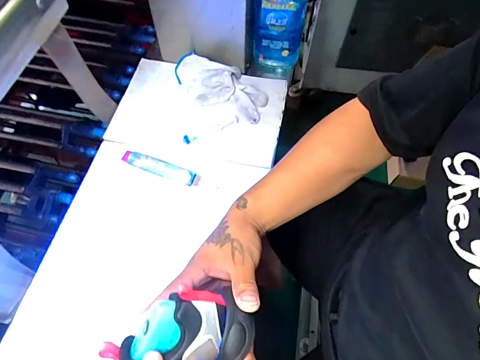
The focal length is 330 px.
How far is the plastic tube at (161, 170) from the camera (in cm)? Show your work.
Opposite edges: (123, 155), (199, 181)
Real span ≈ 13.2 cm
Span in pixels = √((199 − 123)² + (181 − 155)²) = 80 px
Distance from the camera = focal length × real span ÷ span in pixels = 330 × 13.2 ÷ 80 = 54.5 cm
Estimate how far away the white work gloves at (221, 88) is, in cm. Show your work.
Opposite edges: (175, 66), (260, 118)
Real span ≈ 18.3 cm
Span in pixels = √((260 − 175)² + (118 − 66)²) = 100 px
Distance from the camera = focal length × real span ÷ span in pixels = 330 × 18.3 ÷ 100 = 60.4 cm
